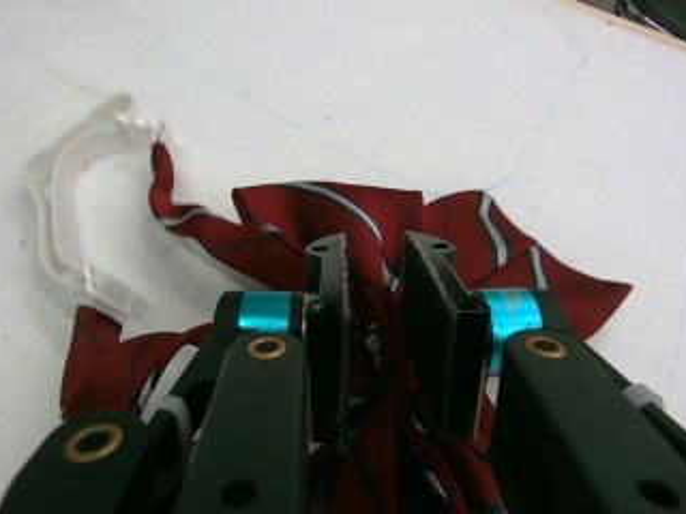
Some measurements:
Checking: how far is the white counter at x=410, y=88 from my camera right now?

Roughly 22 centimeters from the viewpoint.

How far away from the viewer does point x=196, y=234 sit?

Its depth is about 14 centimeters.

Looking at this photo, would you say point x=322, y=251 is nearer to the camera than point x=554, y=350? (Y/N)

N

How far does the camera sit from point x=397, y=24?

Estimated at 25 centimeters.

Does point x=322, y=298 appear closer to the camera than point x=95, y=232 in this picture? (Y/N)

Y

